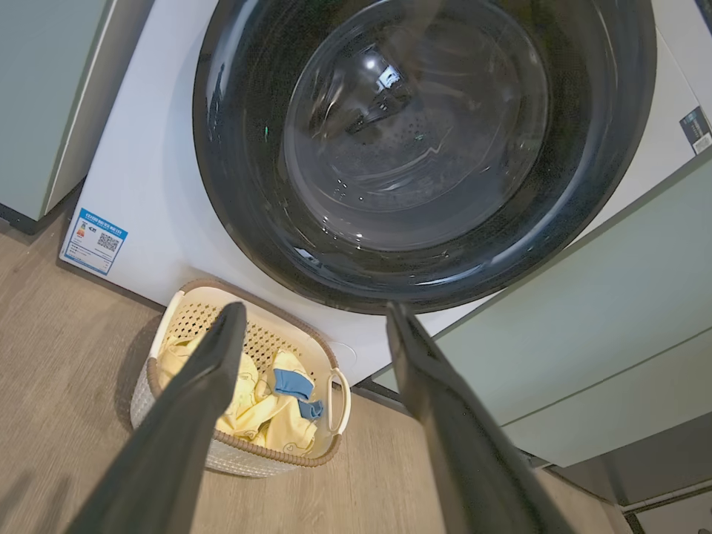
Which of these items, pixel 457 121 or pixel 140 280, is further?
pixel 140 280

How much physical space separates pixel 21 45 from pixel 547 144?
58.6 centimetres

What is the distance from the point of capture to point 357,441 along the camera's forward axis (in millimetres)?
762

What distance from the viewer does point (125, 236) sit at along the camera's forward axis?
0.497m

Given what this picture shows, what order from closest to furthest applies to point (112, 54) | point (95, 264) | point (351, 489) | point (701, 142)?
point (112, 54), point (701, 142), point (95, 264), point (351, 489)

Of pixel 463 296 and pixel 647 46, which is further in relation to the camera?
pixel 463 296

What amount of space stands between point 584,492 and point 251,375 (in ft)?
4.878

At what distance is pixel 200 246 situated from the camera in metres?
0.516

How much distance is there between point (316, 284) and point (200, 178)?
21.3cm

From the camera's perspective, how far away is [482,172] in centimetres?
47.6

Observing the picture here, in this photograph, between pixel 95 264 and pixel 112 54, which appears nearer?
pixel 112 54

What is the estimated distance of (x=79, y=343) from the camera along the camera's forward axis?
497mm

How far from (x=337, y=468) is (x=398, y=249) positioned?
1.444ft

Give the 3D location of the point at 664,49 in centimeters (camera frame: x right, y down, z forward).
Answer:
(32.3, -22.8, 38.8)

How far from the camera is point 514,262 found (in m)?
0.516

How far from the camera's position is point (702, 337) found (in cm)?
76.1

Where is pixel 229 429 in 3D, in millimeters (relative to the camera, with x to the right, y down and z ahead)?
(-174, 225, 491)

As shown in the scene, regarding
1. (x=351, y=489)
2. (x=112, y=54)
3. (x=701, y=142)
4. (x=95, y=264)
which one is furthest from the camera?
(x=351, y=489)

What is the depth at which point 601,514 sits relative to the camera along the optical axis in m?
1.404

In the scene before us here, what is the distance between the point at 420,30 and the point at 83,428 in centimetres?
62.7

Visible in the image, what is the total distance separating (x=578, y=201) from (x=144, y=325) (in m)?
0.655

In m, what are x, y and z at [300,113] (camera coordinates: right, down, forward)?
(-0.065, -0.179, 0.417)

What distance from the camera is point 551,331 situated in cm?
70.7
